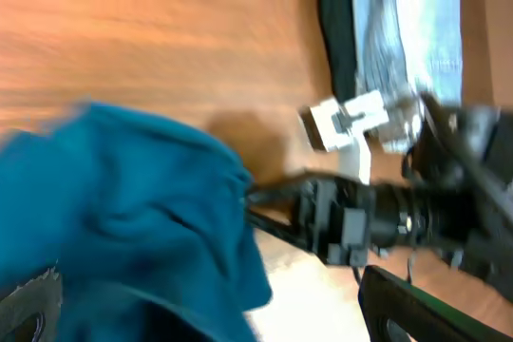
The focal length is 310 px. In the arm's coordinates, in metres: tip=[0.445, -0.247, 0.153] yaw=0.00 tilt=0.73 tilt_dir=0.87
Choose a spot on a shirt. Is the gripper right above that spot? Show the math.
Shirt: at (99, 218)
Going straight down, the gripper lands at: (107, 230)
Gap right in the image ≈ -0.006 m
Gap up in the image ≈ 0.009 m
Image right, in the arm's axes = (cos(yaw), sin(yaw)) = (cos(0.00), sin(0.00)) = (1.000, 0.000)
Image up, in the arm's axes = (-sin(yaw), cos(yaw)) = (0.000, 1.000)
Move = gap right · image right + gap up · image up = -0.006 · (1.000, 0.000) + 0.009 · (0.000, 1.000) = (-0.006, 0.009) m
New position = tip + move = (0.445, -0.247) + (-0.006, 0.009) = (0.439, -0.238) m
Distance to move = √((-0.006)² + 0.009²) = 0.011 m
Lined up (within 0.02 m)? 0.011 < 0.02, so yes
